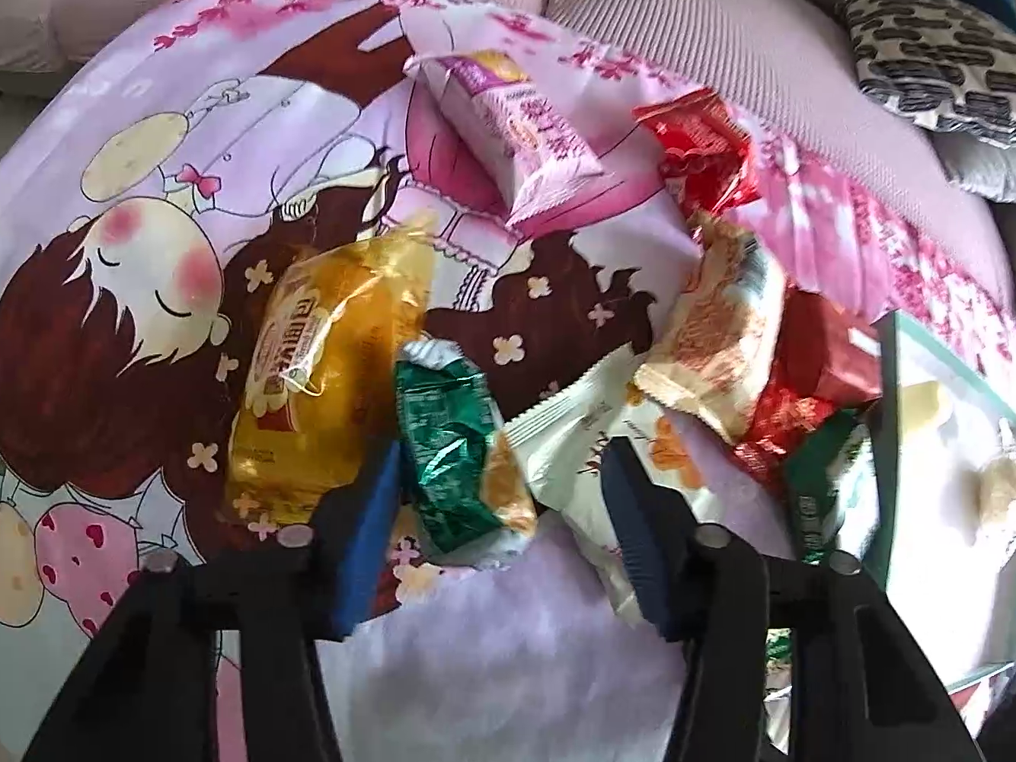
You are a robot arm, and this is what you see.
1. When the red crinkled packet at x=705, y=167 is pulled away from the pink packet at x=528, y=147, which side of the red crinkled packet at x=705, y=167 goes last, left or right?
left
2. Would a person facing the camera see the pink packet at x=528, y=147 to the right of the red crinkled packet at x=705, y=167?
yes
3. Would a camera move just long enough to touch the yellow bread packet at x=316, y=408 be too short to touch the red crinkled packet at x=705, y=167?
yes
